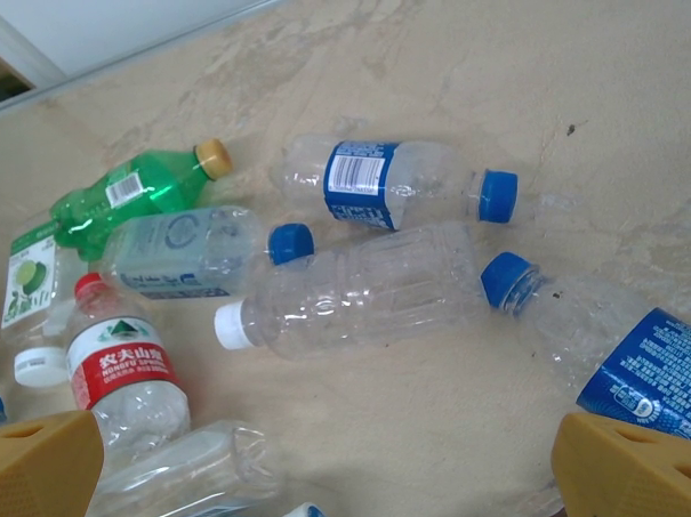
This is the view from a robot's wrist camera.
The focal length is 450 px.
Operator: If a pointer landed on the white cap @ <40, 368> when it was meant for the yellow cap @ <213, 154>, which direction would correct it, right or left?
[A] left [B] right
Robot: B
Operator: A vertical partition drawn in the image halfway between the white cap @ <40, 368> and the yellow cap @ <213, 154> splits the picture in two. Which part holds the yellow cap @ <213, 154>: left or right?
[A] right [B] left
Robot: A
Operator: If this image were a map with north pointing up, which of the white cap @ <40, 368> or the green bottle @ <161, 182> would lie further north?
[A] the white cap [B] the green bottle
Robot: B
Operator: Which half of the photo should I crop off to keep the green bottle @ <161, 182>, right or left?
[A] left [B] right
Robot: B
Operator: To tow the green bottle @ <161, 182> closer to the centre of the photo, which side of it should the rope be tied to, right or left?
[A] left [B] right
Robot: B
